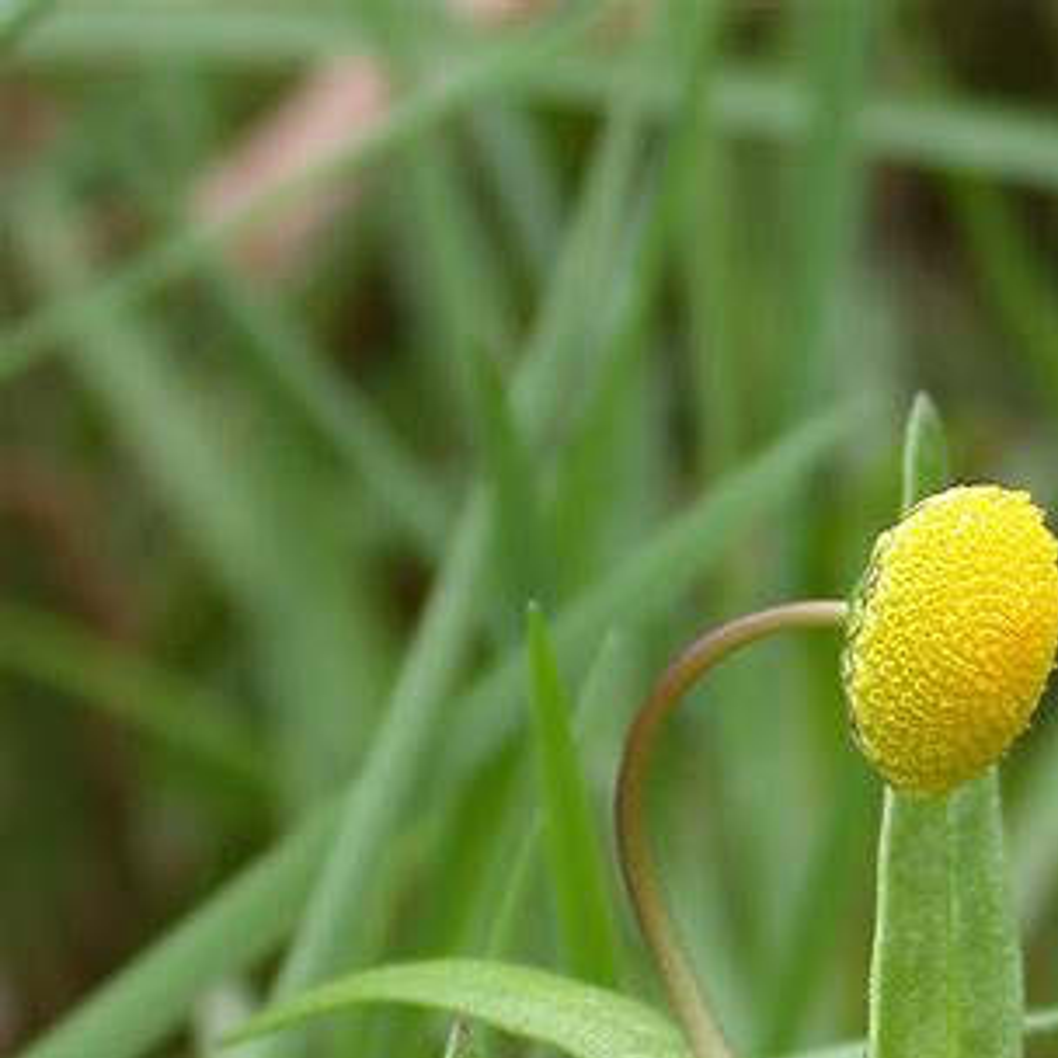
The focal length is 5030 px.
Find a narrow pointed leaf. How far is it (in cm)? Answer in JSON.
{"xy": [527, 1017], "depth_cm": 16.7}
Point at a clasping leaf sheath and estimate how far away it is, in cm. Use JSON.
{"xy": [930, 1021], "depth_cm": 16.6}
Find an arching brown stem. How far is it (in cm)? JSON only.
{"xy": [673, 955], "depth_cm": 17.1}
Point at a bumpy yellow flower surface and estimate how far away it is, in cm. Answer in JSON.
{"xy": [951, 635], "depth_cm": 15.8}
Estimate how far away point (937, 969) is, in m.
0.17
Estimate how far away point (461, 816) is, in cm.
22.1
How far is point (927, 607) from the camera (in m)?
0.16
